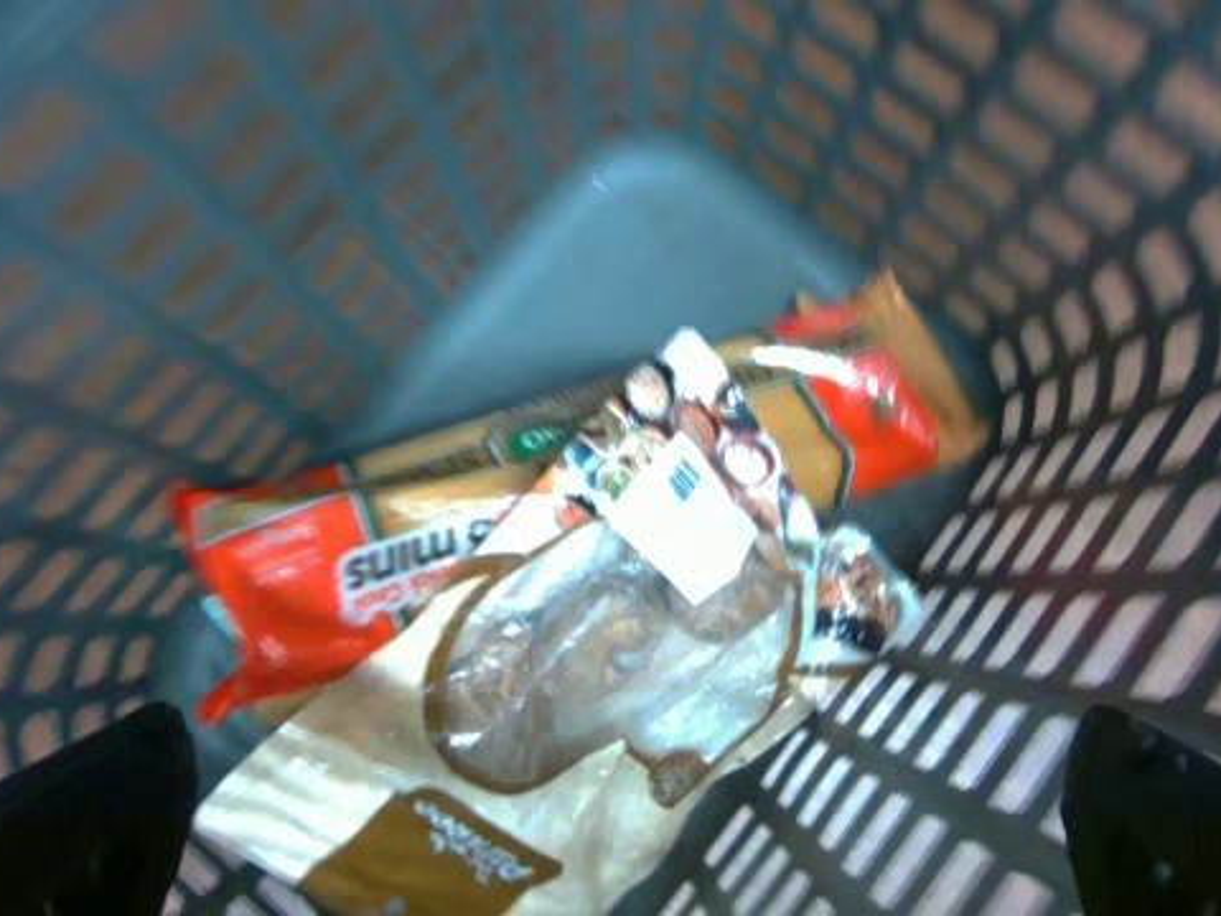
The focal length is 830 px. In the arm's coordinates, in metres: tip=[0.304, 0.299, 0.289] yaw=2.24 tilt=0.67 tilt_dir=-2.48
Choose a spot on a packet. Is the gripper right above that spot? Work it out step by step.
Packet: pixel (479, 784)
Where the gripper would land: (607, 678)
Error right in the picture ≈ -0.044 m
Error up in the picture ≈ -0.036 m
Picture right, in the arm's axes = (cos(yaw), sin(yaw)) = (cos(2.24), sin(2.24)) = (-0.620, 0.784)
Picture up, in the arm's axes = (-sin(yaw), cos(yaw)) = (-0.784, -0.620)
Move = error right × picture right + error up × picture up = -0.044 × (-0.620, 0.784) + (-0.036) × (-0.784, -0.620) = (0.056, -0.012) m
Goal = tip + move = (0.304, 0.299) + (0.056, -0.012) = (0.360, 0.287) m
Distance to move = √(0.056² + (-0.012)²) = 0.057 m
Lined up (within 0.02 m)? 0.057 ≥ 0.02, so no
